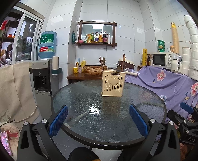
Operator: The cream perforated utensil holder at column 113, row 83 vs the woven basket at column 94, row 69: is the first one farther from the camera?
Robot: No
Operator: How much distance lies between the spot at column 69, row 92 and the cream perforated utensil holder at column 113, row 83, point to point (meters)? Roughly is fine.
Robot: They're about 0.30 m apart.
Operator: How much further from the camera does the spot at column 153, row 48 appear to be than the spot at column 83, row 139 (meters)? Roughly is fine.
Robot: The spot at column 153, row 48 is farther by 0.88 m.
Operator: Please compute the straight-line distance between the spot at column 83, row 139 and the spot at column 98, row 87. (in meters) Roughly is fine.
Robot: roughly 0.48 m
